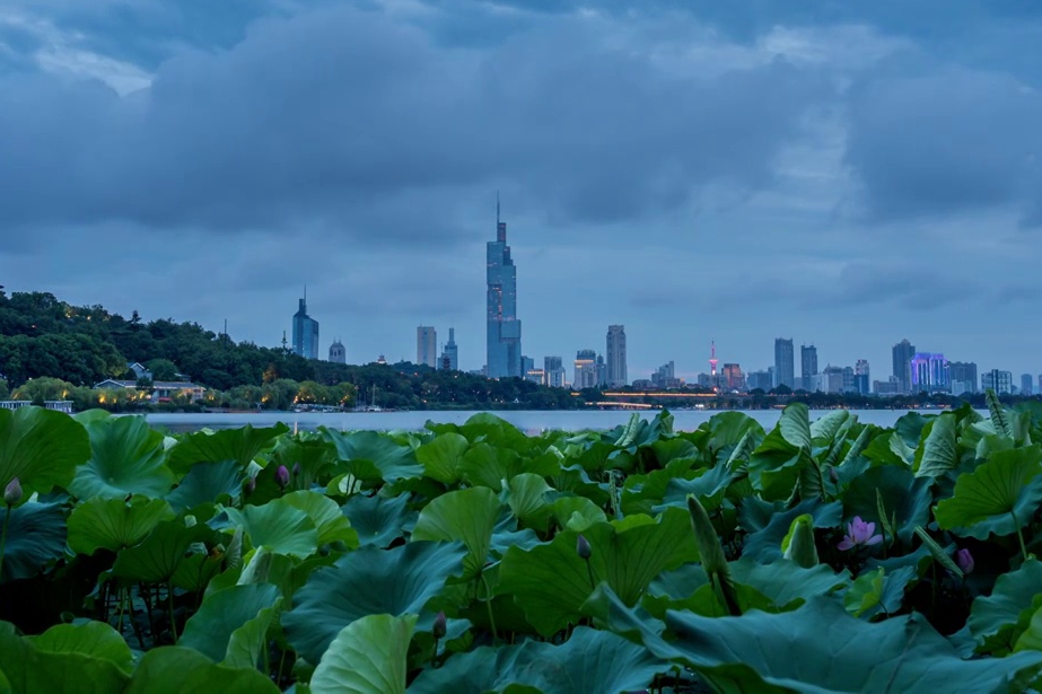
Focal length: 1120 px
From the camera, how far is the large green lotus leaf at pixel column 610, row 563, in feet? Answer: It's about 8.8 feet away.
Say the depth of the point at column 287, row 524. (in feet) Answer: I'd estimate 9.6 feet.
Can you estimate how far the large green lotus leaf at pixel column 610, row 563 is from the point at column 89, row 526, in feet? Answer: About 4.4 feet.
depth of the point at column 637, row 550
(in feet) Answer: About 8.8 feet from the camera.
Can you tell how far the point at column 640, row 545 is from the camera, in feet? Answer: 8.8 feet.
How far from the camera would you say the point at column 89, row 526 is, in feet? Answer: It's about 9.5 feet away.
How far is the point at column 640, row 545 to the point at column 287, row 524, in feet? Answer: Roughly 3.0 feet.
